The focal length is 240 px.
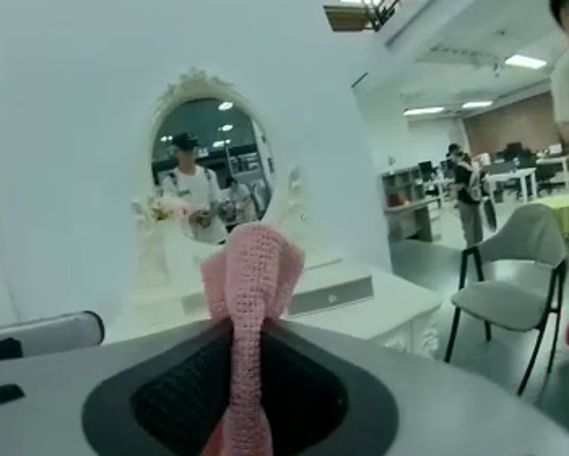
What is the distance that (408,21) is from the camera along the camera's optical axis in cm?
205.7

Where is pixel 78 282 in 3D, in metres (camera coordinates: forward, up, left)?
(0.689, -0.214, 0.717)

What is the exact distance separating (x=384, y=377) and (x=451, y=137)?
20.299 ft

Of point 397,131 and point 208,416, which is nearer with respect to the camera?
point 208,416

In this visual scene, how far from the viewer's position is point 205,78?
0.748 m

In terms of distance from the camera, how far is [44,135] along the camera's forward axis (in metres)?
0.593

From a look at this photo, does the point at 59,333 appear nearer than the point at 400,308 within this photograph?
Yes

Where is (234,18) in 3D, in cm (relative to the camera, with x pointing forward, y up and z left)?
(77.3, 84.1, 17.7)

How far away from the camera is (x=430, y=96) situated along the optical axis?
4.211m

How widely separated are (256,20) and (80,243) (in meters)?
1.108

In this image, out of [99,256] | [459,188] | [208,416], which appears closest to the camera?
[208,416]

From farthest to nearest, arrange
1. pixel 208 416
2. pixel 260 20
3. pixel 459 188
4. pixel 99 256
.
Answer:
pixel 459 188 > pixel 260 20 > pixel 99 256 > pixel 208 416

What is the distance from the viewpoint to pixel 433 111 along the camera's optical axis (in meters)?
4.435

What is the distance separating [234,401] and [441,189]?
4981 millimetres

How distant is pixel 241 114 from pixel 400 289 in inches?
31.23

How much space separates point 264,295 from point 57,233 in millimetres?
947

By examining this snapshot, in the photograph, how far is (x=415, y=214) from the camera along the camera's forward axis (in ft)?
12.891

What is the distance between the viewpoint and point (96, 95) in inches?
25.58

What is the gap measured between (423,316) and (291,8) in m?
1.243

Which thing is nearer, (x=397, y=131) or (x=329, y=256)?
(x=329, y=256)

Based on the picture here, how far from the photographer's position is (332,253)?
0.894 m

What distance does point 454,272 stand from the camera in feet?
7.487

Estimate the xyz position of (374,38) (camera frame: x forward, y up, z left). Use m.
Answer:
(2.543, 2.340, -1.222)
